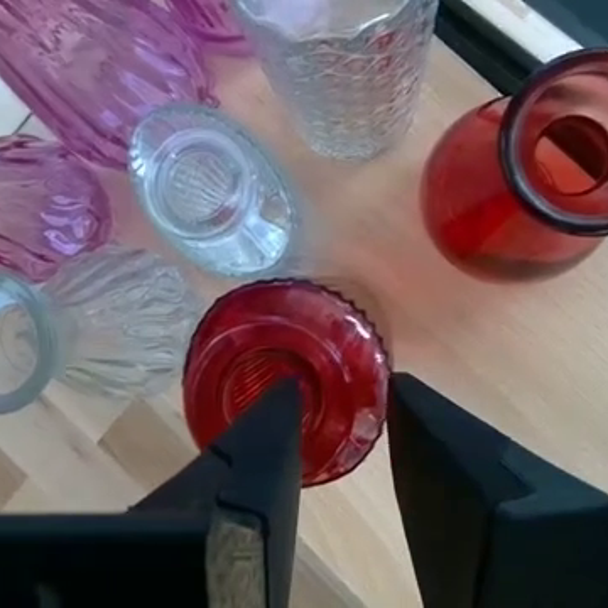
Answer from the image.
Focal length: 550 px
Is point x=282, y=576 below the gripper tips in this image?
yes
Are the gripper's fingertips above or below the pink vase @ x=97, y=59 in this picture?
below
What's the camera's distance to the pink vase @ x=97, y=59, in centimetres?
18.4
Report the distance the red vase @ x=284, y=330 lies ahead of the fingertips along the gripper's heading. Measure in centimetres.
1.3
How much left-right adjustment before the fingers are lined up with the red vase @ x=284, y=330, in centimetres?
1.2 left
